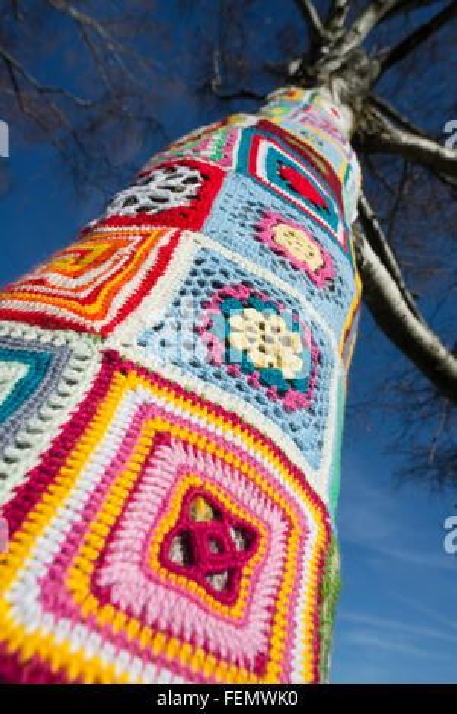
camera range to the colorful crochet patch located at <241, 363> (centimeters): 38.5
camera range to the striped crochet square located at <291, 181> (centimeters): 58.2
camera range to the surface at <139, 492> (centimeters): 30.3
camera range to the surface at <92, 352> (centimeters): 34.8
camera range to the surface at <241, 431> (centimeters): 35.1
